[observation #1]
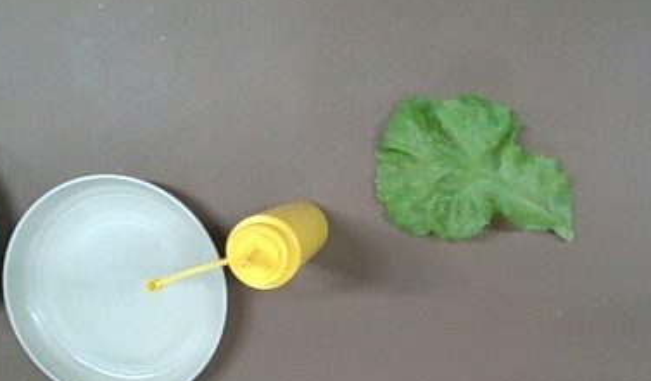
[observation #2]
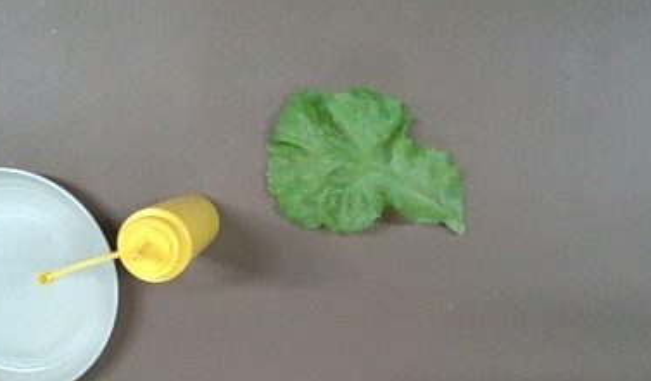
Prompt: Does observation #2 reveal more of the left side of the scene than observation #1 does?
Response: no

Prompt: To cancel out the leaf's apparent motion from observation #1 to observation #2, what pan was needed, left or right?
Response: left

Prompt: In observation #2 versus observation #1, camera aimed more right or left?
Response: right

